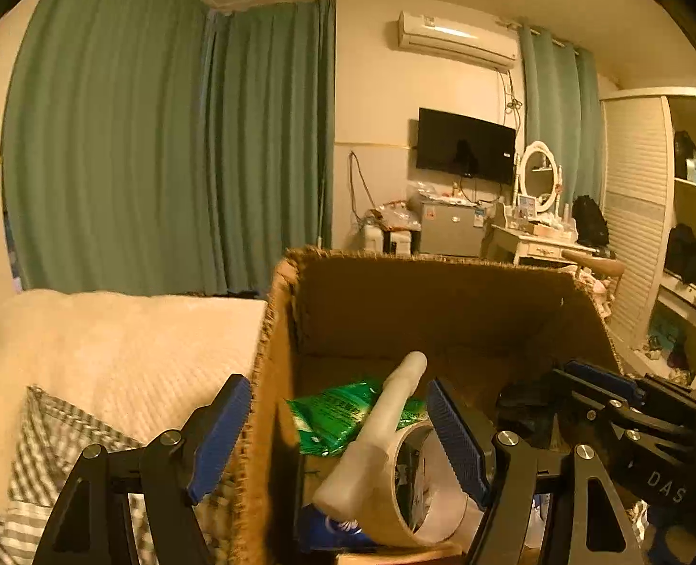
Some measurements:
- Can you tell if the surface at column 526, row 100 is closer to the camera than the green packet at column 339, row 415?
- No.
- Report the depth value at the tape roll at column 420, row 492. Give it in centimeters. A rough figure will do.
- 15 centimeters.
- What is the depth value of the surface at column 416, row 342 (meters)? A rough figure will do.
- 0.29 meters.
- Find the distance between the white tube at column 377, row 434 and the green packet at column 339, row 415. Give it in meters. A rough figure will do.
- 0.03 meters.
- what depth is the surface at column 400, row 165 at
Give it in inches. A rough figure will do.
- 73 inches.
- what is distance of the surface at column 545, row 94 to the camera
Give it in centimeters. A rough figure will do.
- 152 centimeters.
